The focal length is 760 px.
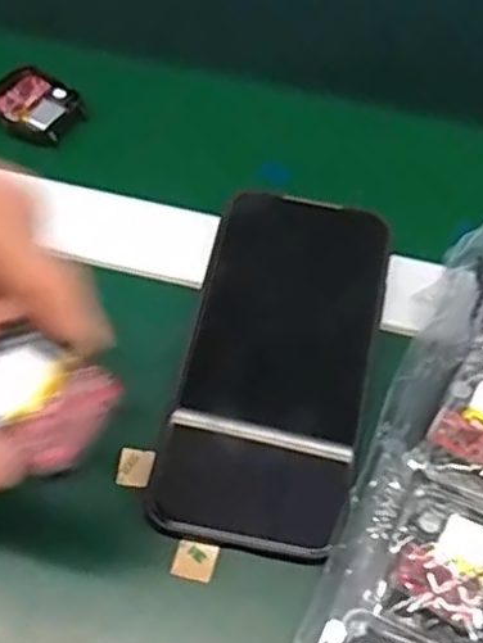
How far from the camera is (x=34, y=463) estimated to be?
0.675ft

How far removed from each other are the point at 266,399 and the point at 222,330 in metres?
0.036

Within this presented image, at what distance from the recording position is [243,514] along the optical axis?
0.285m

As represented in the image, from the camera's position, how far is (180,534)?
29.2 centimetres

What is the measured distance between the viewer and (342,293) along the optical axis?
1.102 feet

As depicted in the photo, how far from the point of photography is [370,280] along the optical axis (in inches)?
13.32

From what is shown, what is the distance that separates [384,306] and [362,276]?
0.016 meters

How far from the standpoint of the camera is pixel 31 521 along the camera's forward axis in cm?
30.8

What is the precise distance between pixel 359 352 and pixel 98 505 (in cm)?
12.5

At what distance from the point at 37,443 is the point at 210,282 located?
5.67 inches

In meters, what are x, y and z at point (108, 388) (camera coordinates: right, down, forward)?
(-0.038, 0.020, 0.223)

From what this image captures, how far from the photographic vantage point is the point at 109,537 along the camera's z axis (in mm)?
300

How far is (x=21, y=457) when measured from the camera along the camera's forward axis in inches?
8.07

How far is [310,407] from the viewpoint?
31.0 centimetres

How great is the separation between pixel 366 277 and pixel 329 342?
1.39 inches

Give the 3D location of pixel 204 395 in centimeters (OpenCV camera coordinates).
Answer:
(-1.5, 3.1, 31.0)

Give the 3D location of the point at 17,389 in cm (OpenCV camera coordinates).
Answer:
(-6.3, 2.0, 21.6)
